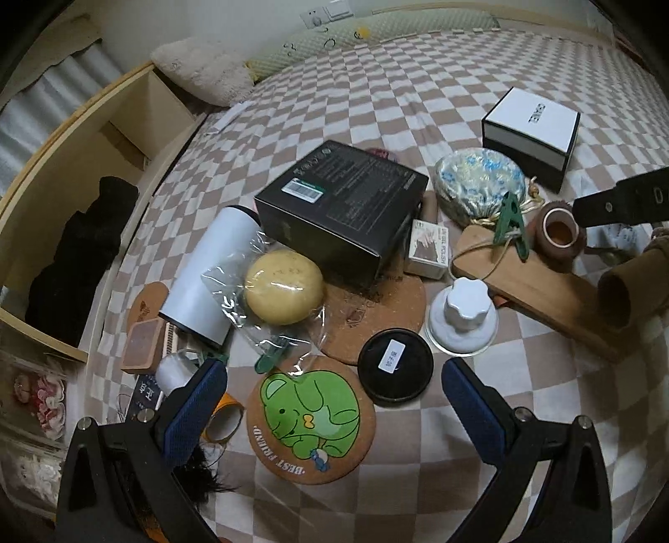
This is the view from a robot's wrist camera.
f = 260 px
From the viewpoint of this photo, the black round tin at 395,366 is 15.0 cm away.
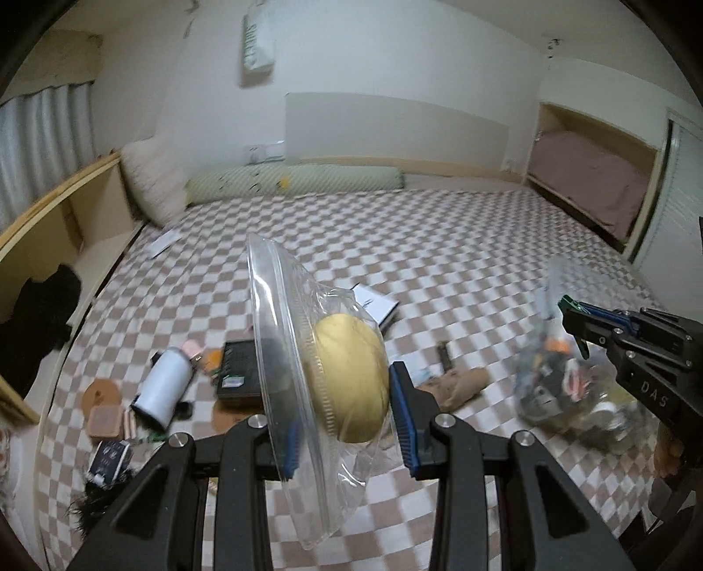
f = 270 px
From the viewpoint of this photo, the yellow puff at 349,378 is 9.8 cm away.
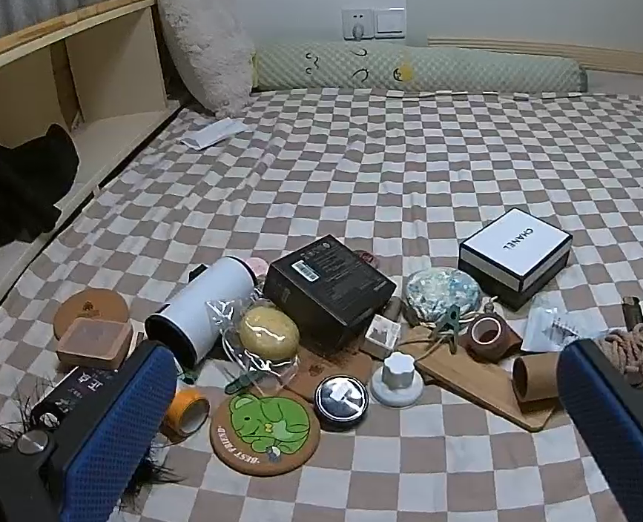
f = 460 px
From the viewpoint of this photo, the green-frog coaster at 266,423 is 39.1 cm away.
